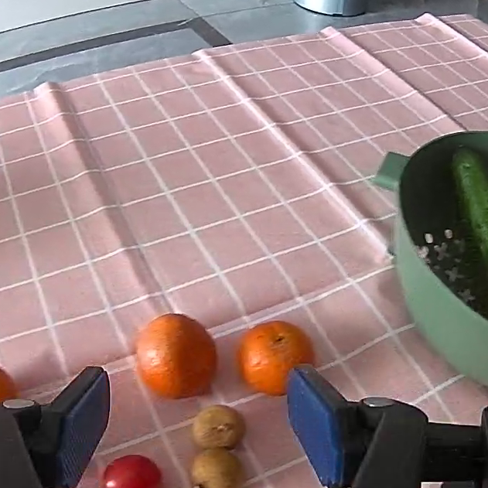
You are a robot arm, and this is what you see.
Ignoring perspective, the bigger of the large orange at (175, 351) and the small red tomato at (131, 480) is the large orange.
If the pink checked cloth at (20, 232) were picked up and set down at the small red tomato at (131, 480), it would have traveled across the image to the right.
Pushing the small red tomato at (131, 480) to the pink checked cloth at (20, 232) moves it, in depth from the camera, farther
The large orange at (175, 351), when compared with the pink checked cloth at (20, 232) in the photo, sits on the right.
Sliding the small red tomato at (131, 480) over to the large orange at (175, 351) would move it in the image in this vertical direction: up.
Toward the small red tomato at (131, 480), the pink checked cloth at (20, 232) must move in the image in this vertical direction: down.
